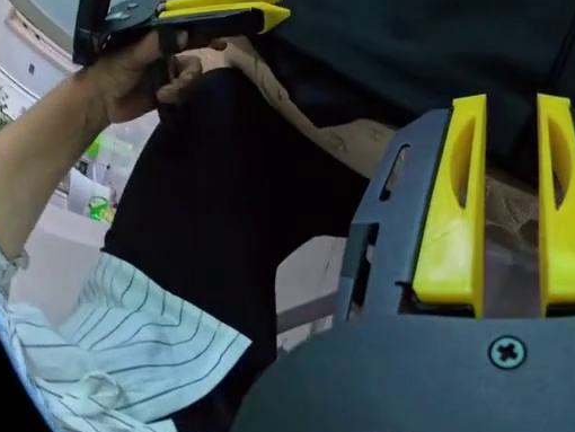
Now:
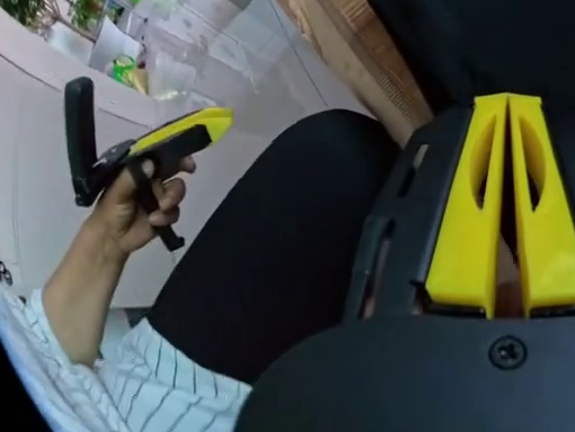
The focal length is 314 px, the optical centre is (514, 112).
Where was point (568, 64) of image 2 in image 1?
out of view
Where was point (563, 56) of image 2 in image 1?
out of view
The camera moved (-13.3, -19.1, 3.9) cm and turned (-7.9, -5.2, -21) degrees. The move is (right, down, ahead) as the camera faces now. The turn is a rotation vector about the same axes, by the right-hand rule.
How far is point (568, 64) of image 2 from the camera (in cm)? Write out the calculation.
Match in image 1: out of view, so can't triangulate
Depth by eye ≈ 19.6 cm
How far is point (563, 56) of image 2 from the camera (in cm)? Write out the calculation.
Match in image 1: out of view, so can't triangulate
Depth by eye ≈ 19.8 cm
